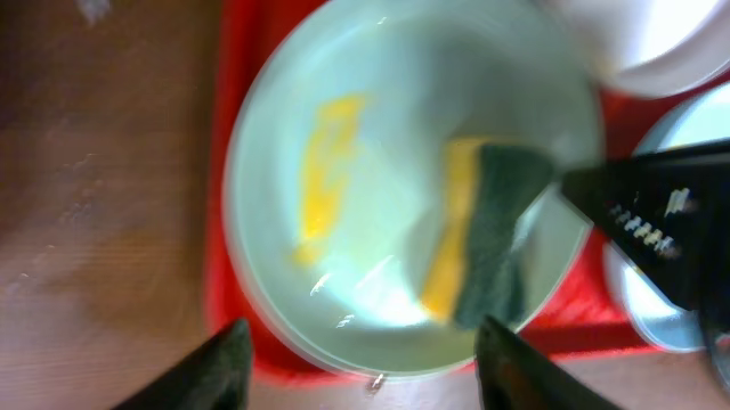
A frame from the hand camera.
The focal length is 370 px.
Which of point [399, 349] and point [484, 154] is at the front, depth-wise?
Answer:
The nearer to the camera, of point [399, 349] and point [484, 154], is point [484, 154].
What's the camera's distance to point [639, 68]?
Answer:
Seen from the camera, point [639, 68] lies at a depth of 0.213 m.
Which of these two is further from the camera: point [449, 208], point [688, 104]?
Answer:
As for point [449, 208] and point [688, 104], the farther away is point [688, 104].
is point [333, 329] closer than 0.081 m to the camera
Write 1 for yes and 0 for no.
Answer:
0
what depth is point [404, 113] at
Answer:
The camera is separated from point [404, 113] by 0.177 m.
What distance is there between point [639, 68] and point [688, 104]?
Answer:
The direct distance between point [639, 68] and point [688, 104] works out to 0.038 m.
